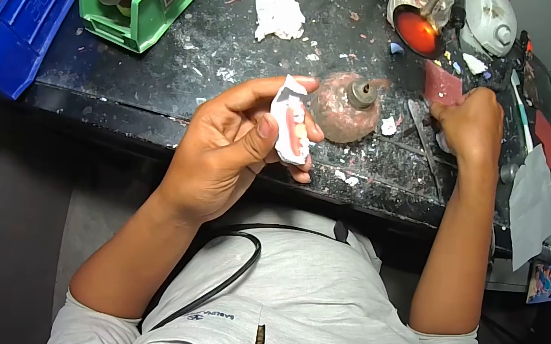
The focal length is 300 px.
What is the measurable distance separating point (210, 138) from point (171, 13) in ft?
0.700

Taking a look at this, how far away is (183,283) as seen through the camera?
0.328 meters

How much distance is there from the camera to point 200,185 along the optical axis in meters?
0.215

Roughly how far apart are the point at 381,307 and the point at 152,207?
0.272 metres

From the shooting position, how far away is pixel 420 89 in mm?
375

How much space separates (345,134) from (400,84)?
0.483 ft

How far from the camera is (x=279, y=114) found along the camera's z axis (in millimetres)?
214

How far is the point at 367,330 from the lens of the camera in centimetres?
27.0

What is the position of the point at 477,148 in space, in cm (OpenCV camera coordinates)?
(21.3, -2.5, 25.8)

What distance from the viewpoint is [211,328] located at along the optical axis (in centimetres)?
20.6

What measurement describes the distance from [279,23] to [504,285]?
0.783 metres

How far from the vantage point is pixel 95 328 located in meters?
0.234

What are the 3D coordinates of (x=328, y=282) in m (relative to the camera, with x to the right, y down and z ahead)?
(0.058, 0.118, 0.300)

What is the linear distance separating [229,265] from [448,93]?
392 millimetres

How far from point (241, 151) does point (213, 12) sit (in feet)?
0.768

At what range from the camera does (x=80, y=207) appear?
92.2 centimetres

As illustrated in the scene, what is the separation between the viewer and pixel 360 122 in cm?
29.5

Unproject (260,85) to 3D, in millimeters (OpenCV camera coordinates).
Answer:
(-11, -65, 217)
